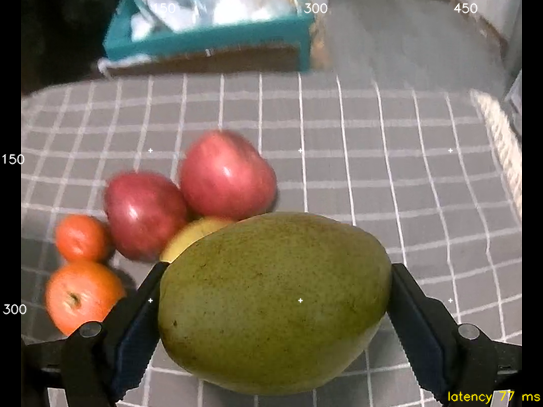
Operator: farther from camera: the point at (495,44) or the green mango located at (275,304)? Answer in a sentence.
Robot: For the point at (495,44) versus the green mango located at (275,304), the deeper object is the point at (495,44).
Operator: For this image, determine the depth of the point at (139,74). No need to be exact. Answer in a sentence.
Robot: The estimated depth of the point at (139,74) from the camera is 0.46 m.
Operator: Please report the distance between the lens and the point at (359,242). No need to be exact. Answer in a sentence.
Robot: The camera is separated from the point at (359,242) by 0.10 m.
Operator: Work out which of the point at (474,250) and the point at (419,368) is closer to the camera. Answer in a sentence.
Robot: Comparing how far the point at (474,250) and the point at (419,368) are from the camera, the nearer is the point at (419,368).
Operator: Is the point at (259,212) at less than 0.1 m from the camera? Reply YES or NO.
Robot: NO
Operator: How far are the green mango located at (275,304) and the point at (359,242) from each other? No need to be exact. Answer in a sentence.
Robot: The segment joining the green mango located at (275,304) and the point at (359,242) has a length of 0.03 m.
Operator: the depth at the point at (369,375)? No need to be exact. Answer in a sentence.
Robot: The depth at the point at (369,375) is 0.19 m.
